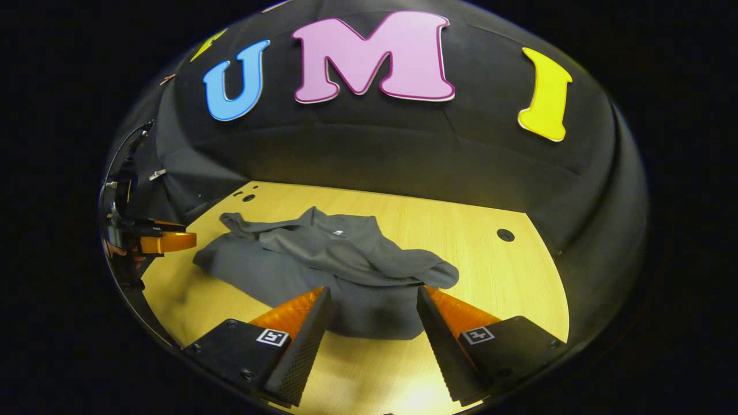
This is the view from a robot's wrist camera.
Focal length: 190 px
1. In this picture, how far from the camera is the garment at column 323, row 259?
Around 12.3 in.
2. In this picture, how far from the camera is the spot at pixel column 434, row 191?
Around 19.5 in.
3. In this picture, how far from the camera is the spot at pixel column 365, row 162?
Around 18.8 in.
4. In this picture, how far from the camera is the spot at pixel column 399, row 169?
Around 18.4 in.
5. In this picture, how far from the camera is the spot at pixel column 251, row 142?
Around 19.0 in.
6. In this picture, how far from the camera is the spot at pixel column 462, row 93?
Around 10.3 in.
